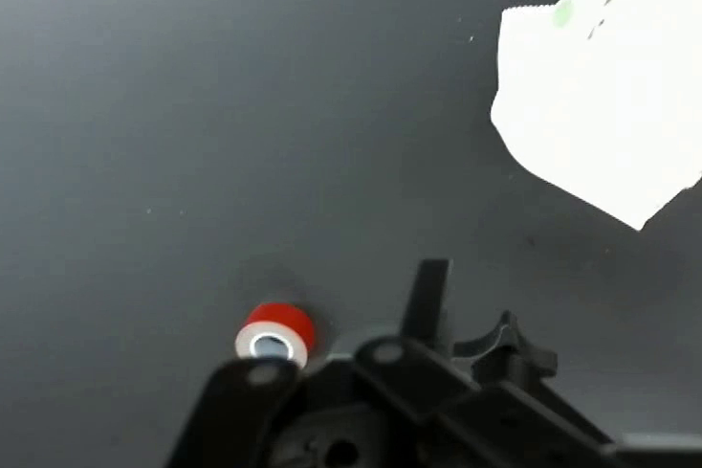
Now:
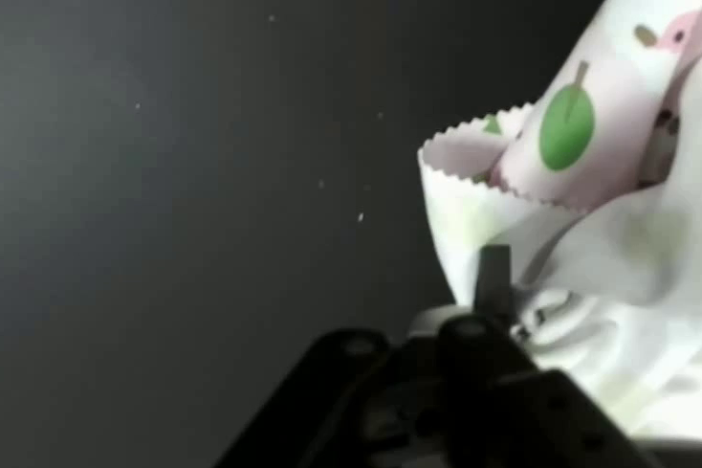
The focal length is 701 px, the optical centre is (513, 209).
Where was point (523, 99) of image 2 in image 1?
[551, 2]
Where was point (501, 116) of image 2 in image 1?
[541, 6]
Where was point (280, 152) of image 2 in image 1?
[448, 0]
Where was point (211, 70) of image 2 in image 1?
out of view
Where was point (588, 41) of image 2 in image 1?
out of view
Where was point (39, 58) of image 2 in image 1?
out of view
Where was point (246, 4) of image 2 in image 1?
out of view
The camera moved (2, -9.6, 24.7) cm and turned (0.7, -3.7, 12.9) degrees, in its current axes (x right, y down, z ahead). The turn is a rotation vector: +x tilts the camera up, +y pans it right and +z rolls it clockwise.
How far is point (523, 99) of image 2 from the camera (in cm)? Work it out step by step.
Same point in image 1: (551, 2)
Lens distortion: small
With the camera's turn undone = (551, 2) rotated by (-0.7, 3.7, -12.9) degrees = (550, 2)
Parallax in y = 2 − 99 = -97 px
Pixels from centre = 2 − 209 = -207 px
Depth = (focal length × move down − pixels from centre × move ahead) ÷ parallax = (701 × (-9.6) − (-207) × 24.7) ÷ (-97) = (-6729.6 − (-5112.9)) ÷ (-97) = -1616.7 ÷ (-97) = 16.7 cm
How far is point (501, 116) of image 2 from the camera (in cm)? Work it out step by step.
Same point in image 1: (541, 6)
Lens distortion: small
With the camera's turn undone = (541, 6) rotated by (-0.7, 3.7, -12.9) degrees = (541, 8)
Parallax in y = 8 − 116 = -108 px
Pixels from centre = 8 − 209 = -201 px
Depth = (focal length × move down − pixels from centre × move ahead) ÷ parallax = (701 × (-9.6) − (-201) × 24.7) ÷ (-108) = (-6729.6 − (-4964.7)) ÷ (-108) = -1764.9 ÷ (-108) = 16.3 cm
